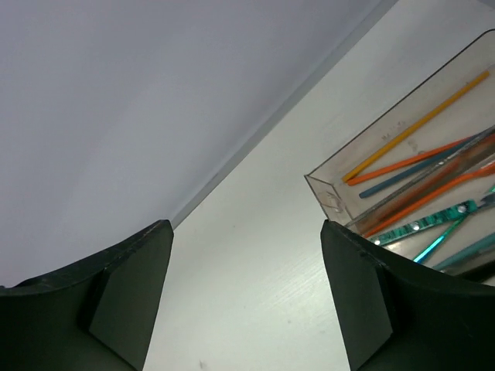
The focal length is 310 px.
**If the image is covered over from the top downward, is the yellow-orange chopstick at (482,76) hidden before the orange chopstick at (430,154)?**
Yes

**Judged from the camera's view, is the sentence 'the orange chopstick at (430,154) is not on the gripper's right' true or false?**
False

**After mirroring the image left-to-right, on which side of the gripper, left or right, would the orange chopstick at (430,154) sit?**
Left

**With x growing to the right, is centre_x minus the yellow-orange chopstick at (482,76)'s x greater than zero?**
No

